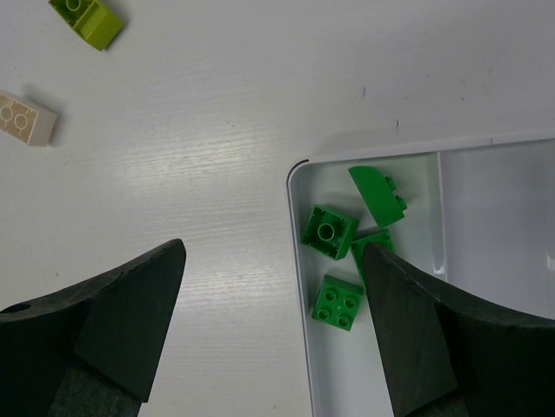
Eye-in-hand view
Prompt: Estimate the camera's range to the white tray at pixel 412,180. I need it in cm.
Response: around 25.8 cm

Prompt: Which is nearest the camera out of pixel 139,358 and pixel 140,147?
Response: pixel 139,358

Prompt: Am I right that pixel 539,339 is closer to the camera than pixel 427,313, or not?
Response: yep

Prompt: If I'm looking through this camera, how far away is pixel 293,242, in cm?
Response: around 24.2 cm

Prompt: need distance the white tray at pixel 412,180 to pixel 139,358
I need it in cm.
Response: around 22.1 cm

